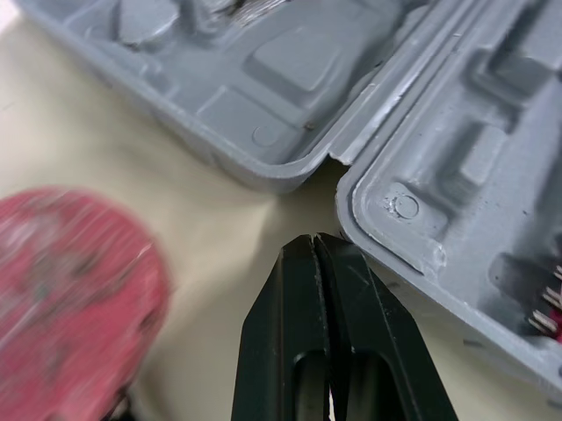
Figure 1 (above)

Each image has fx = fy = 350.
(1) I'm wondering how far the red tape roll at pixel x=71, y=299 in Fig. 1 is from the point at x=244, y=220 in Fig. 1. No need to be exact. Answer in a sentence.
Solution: That's roughly 5cm.
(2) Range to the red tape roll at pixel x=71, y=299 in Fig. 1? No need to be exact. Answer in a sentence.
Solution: I'd say 8cm.
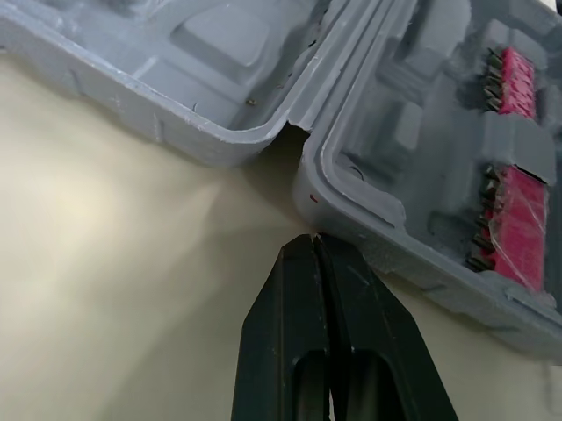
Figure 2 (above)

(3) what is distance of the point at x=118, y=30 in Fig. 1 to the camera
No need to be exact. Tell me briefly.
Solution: Close to 13cm.
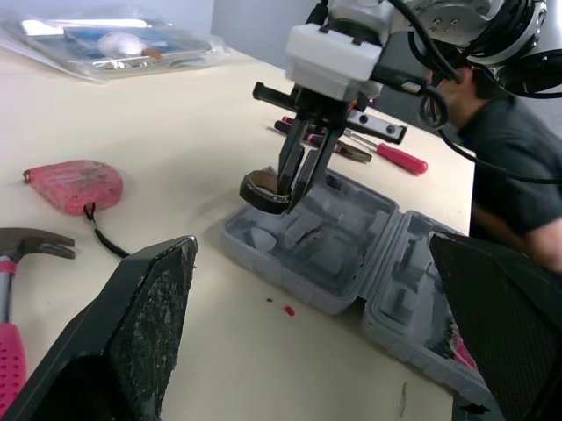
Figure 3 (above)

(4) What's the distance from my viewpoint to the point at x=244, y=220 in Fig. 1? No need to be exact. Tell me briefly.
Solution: Depth: 11cm.
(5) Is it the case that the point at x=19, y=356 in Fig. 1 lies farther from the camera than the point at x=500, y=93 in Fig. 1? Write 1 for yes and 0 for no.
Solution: 0
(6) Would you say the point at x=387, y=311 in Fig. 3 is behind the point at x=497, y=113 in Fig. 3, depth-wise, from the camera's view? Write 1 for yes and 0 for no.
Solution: 0
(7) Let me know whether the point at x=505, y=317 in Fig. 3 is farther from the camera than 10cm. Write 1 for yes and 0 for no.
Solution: 0
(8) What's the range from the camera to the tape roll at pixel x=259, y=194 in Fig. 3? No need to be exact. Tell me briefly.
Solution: Looks like 25cm.
